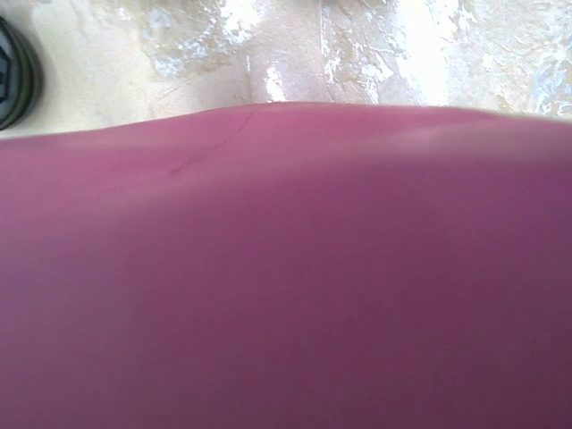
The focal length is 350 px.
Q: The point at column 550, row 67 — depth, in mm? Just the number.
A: 233
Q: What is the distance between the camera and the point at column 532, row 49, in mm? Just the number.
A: 231
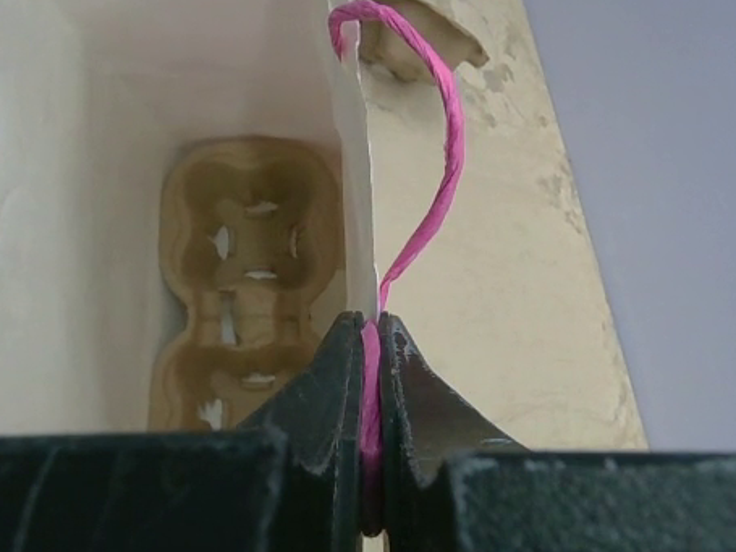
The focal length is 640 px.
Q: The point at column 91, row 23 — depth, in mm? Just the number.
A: 270
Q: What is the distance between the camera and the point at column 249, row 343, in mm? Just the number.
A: 364
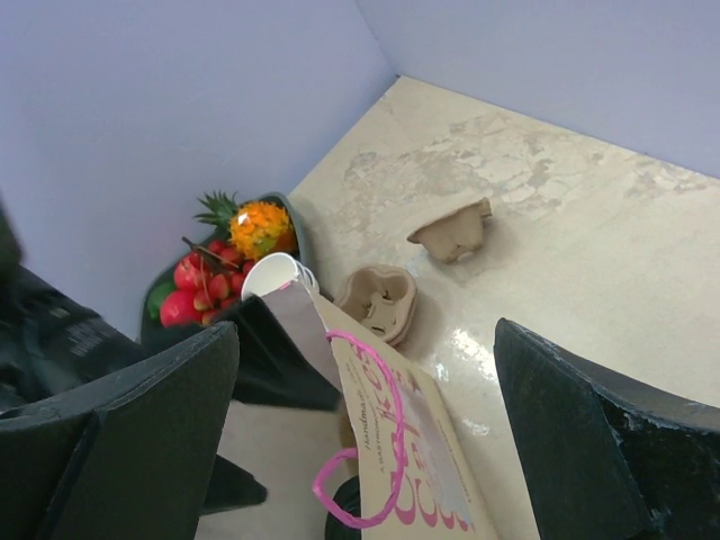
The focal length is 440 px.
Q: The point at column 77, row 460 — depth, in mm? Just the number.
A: 67
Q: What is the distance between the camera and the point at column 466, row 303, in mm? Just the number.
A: 553
